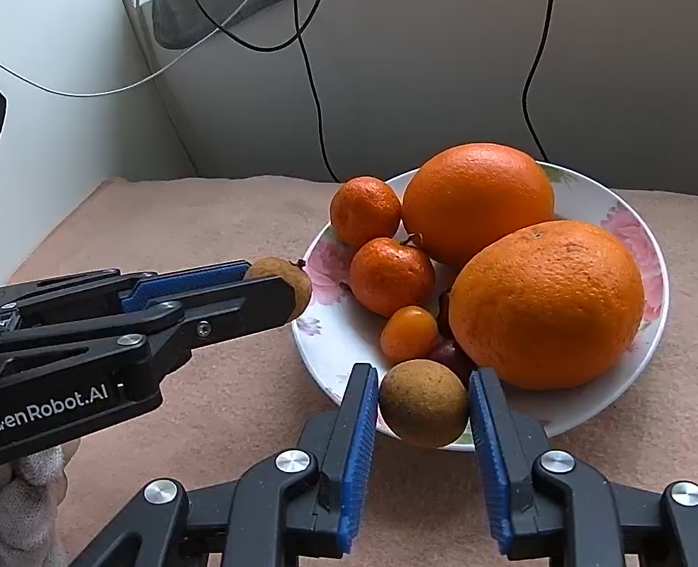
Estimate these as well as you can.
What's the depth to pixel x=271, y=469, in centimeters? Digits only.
7.8
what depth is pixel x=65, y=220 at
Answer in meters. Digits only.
0.450
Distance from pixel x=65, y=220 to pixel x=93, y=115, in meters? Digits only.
0.134
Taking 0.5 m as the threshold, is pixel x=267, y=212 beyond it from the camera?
Nope.
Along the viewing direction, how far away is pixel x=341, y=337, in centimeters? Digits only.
20.0
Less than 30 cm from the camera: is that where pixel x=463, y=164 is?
Yep.
